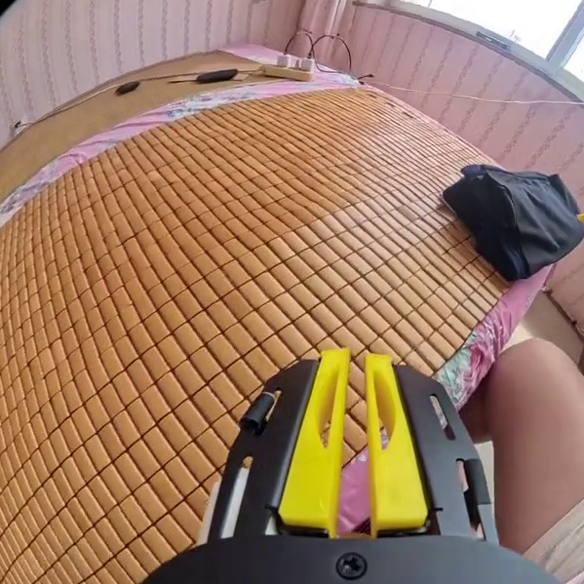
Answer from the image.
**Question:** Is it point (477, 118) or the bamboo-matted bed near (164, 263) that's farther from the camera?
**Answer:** Point (477, 118)

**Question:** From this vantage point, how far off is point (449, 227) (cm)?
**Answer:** ~46.8 cm

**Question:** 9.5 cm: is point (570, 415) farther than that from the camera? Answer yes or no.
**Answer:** Yes

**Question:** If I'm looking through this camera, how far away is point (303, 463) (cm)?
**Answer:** ~6.6 cm

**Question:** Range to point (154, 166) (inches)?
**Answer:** ~21.4 in

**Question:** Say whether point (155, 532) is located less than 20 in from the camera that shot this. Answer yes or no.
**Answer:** Yes

